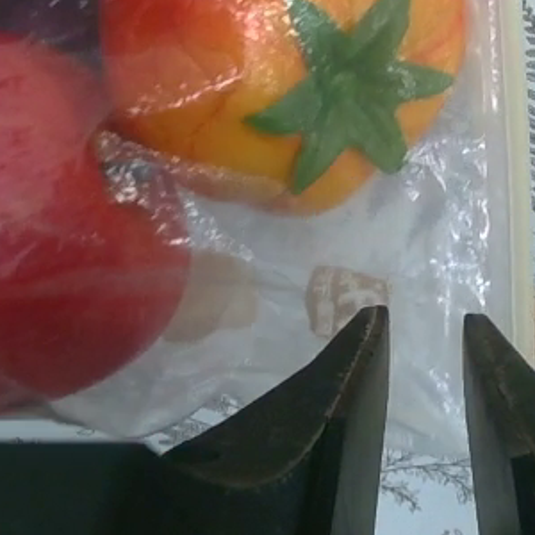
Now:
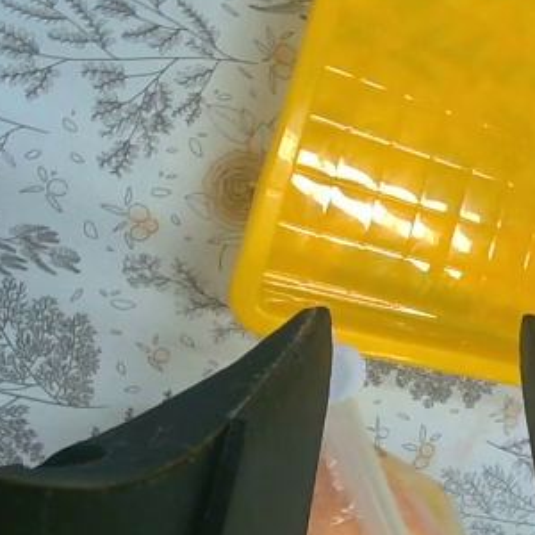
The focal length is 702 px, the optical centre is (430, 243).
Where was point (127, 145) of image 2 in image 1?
out of view
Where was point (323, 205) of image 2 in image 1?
out of view
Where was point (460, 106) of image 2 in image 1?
out of view
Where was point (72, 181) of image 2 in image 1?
out of view
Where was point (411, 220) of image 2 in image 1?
out of view
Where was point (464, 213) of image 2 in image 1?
out of view
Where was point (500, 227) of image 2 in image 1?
out of view
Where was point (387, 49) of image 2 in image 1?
out of view
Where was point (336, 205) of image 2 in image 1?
out of view
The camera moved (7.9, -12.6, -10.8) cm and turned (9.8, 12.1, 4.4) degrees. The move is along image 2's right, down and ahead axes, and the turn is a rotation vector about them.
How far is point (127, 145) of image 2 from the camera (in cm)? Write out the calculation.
Match in image 1: out of view, so can't triangulate
Estimated depth ≈ 33.2 cm
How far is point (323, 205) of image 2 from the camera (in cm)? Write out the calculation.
Match in image 1: out of view, so can't triangulate
Estimated depth ≈ 37.1 cm
